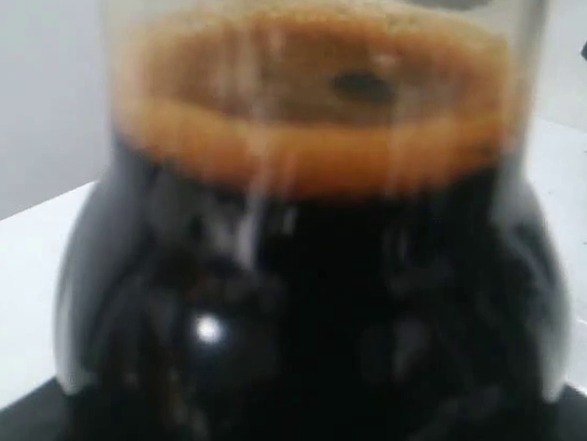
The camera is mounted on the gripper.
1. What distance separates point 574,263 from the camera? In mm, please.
441 mm from the camera.
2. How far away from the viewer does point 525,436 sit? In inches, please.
The depth is 2.8 in.
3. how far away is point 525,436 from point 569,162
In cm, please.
It's about 59.2 cm.
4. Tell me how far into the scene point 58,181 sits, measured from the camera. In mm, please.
That's 550 mm.
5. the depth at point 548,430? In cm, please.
About 7.0 cm from the camera.
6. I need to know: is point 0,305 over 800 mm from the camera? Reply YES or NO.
NO
